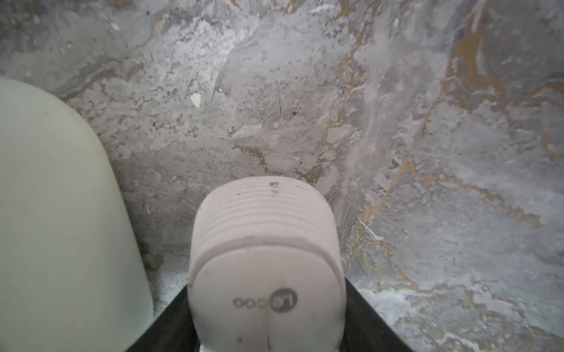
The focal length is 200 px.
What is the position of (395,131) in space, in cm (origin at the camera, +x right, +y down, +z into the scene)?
(5.8, -1.8, 9.2)

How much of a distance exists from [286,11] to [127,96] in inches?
3.23

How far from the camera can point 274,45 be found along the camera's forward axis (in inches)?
3.45

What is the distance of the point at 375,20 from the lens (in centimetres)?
8.4

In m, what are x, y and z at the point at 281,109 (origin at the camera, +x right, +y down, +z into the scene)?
(0.005, -0.028, 0.092)

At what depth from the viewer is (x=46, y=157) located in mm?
67

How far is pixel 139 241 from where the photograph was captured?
4.27 inches

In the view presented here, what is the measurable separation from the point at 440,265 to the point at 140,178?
162mm

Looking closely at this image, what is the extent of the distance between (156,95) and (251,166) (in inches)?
2.16

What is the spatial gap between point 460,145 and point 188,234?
0.140 meters

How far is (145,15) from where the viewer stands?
8.8 centimetres

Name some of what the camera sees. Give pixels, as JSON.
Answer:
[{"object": "pale white mouse", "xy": [265, 244]}]

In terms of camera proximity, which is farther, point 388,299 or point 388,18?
point 388,299

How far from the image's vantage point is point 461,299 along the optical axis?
106 mm

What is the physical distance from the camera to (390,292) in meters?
0.107

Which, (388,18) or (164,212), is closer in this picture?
(388,18)

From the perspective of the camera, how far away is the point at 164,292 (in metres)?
0.114

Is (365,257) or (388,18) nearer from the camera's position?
(388,18)
